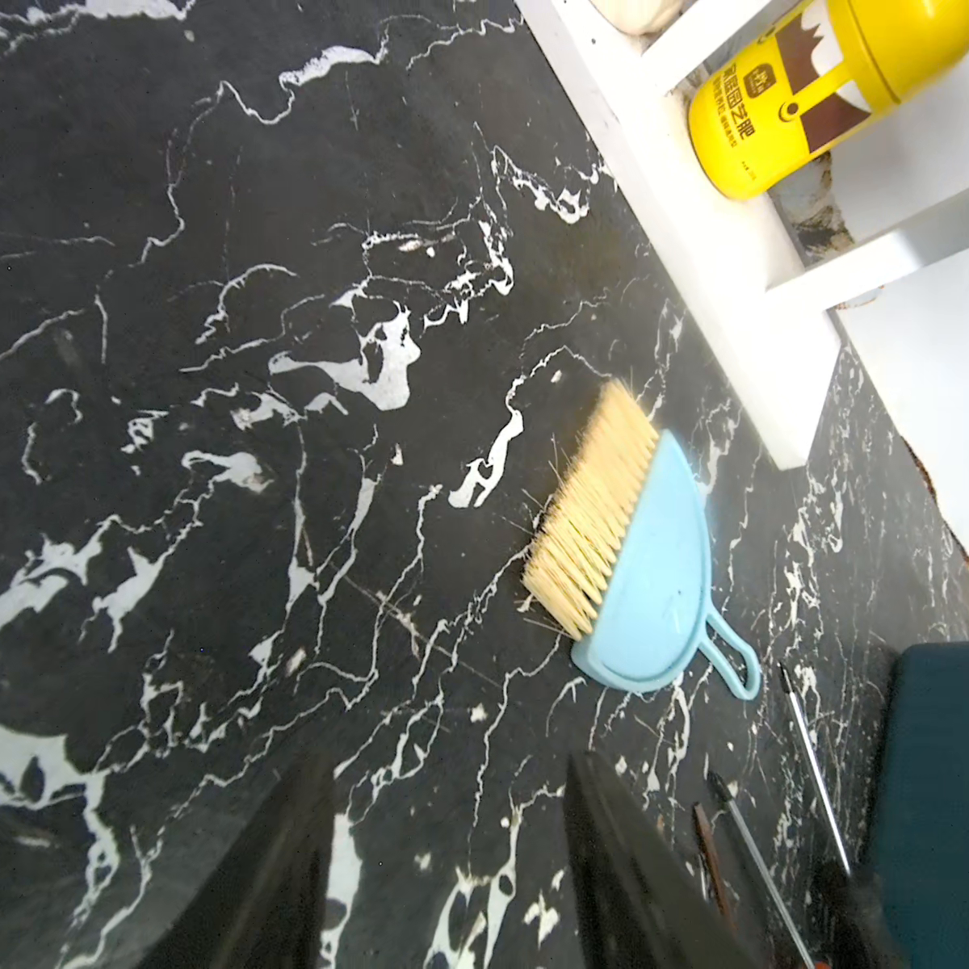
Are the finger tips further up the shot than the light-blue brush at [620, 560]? No.
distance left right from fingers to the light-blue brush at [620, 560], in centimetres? Something like 6.9 cm right.
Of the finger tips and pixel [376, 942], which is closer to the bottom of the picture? Pixel [376, 942] is closer to the bottom edge than the finger tips.
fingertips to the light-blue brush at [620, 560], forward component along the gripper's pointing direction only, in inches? Close to 5.0 in.
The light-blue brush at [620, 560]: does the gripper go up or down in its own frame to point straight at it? Shift down.
